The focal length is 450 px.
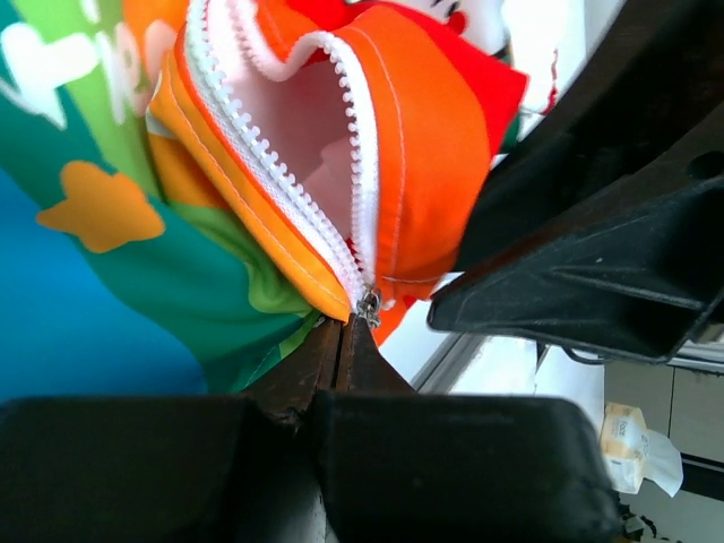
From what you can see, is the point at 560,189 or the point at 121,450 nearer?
the point at 121,450

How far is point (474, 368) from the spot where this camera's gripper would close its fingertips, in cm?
20.4

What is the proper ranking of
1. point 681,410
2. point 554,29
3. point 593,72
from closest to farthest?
1. point 593,72
2. point 554,29
3. point 681,410

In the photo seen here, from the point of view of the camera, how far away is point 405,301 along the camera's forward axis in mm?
161

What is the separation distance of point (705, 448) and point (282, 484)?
3766 mm

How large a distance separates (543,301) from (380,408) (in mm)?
117

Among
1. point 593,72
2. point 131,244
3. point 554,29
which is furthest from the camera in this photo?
point 554,29

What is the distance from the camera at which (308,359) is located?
0.334ft

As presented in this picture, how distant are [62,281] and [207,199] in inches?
1.73

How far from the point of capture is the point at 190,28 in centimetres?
11.8

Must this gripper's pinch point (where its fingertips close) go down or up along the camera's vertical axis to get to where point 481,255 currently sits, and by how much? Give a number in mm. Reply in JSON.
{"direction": "up", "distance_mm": 24}

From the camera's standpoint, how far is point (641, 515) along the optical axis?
12.511ft

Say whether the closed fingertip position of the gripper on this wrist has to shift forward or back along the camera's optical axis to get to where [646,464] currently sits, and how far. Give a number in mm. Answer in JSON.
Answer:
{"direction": "forward", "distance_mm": 680}

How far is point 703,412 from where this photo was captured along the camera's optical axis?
305.8 centimetres

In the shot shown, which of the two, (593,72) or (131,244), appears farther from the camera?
(593,72)

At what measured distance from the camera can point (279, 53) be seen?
132 mm

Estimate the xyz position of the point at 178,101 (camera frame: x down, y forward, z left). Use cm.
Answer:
(-4.6, 11.6, 4.8)

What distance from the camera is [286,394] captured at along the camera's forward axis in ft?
0.267

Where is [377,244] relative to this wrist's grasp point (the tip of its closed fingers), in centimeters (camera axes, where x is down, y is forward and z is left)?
(-2.6, -1.2, -1.1)

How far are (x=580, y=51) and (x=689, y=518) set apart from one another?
3753mm

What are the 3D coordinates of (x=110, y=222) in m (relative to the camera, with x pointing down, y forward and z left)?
(-0.014, 0.117, 0.067)

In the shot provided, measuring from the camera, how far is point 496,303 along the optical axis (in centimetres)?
13.3

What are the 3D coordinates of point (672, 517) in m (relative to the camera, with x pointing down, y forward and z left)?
(1.808, 3.289, -2.321)

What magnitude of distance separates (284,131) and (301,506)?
10.5cm

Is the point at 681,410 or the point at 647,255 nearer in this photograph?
the point at 647,255

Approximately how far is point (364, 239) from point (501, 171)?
0.180 feet

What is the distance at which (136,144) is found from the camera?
12.8 cm
